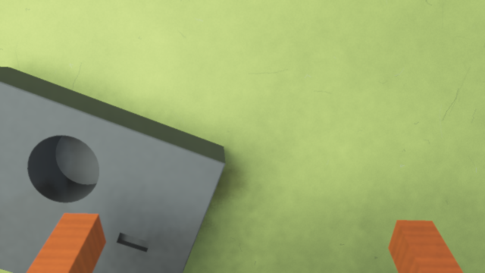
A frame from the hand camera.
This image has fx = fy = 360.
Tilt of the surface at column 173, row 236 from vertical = 90°
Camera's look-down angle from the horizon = 80°
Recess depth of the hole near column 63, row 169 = 1 inch
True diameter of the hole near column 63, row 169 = 1 inch
